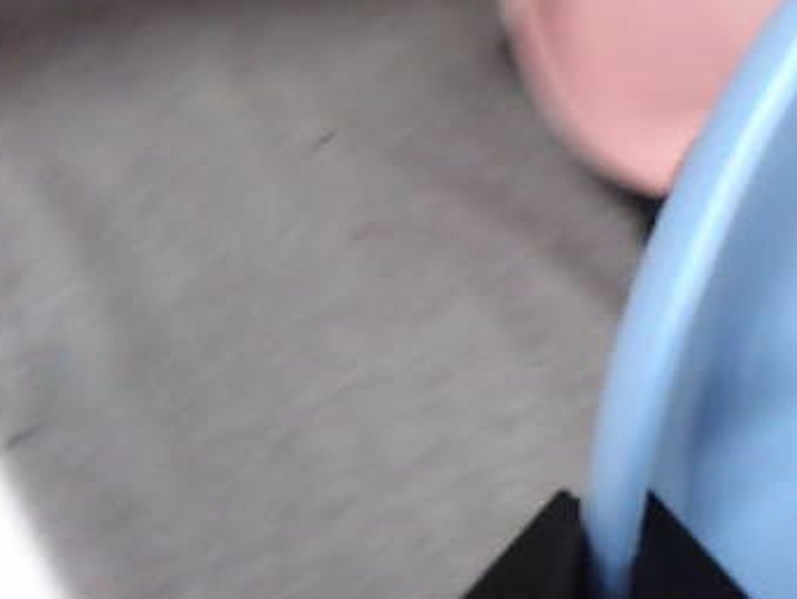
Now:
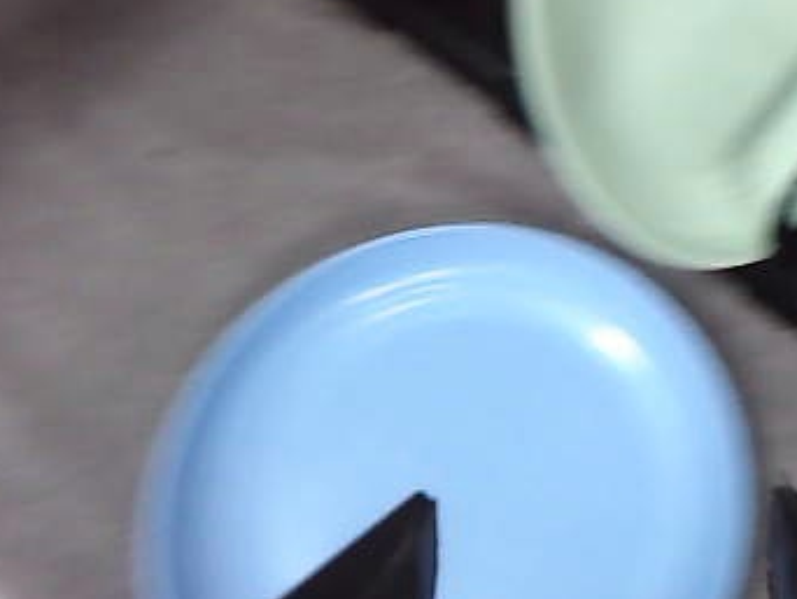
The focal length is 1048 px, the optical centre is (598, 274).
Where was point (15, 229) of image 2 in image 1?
[164, 160]
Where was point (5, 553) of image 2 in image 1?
[52, 471]
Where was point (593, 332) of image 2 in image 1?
hidden
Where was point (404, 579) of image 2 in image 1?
on the gripper
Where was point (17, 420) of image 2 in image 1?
[106, 344]
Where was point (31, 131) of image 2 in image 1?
[209, 74]
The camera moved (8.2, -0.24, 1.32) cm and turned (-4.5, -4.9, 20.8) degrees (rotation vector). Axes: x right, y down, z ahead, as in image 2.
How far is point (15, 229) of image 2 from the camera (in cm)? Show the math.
In image 1: (164, 160)
Lens distortion: small
Corrected for the turn = (164, 160) rotated by (4.5, 4.9, -20.8) degrees = (236, 225)
Shift in x = 236 - 15 = 221 px
Pixels from centre = 236 - 598 = -362 px
Depth = (focal length · move right - pixels from centre · move ahead) / shift = (1048 · 8.2 - (-362) · 1.32) / 221 = (8593.6 - (-477.84)) / 221 = 9071.44 / 221 = 41.0 cm
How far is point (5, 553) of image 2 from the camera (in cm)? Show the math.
In image 1: (52, 471)
Lens distortion: small
Corrected for the turn = (52, 471) rotated by (4.5, 4.9, -20.8) degrees = (252, 538)
Shift in x = 252 - 5 = 247 px
Pixels from centre = 252 - 598 = -346 px
Depth = (focal length · move right - pixels from centre · move ahead) / shift = (1048 · 8.2 - (-346) · 1.32) / 247 = (8593.6 - (-456.72)) / 247 = 9050.32 / 247 = 36.6 cm
